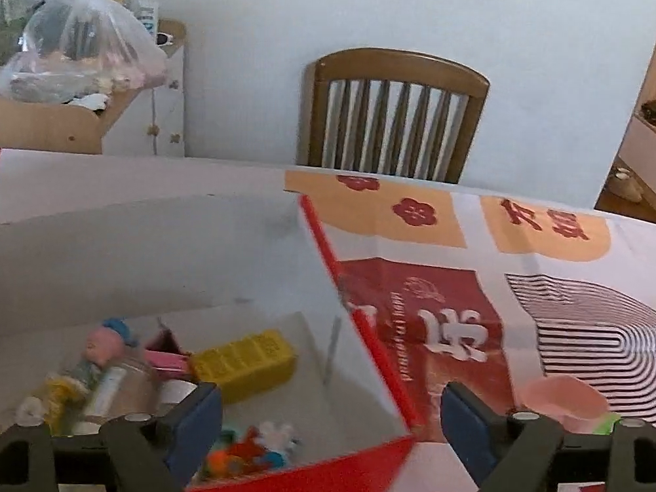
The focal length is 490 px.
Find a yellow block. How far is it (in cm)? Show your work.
Location: (251, 365)
Opposite edges: (203, 382), (293, 350)
Apparent span = √((293 − 203)² + (382 − 350)²) = 96 px
Real span ≈ 6.8 cm
Depth = focal length × real span ÷ apparent span = 490 × 6.8 ÷ 96 = 34.7 cm
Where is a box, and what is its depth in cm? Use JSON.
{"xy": [212, 267], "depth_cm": 38.2}
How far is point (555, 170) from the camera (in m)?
1.343
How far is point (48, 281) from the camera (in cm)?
33.4
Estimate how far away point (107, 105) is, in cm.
65.9
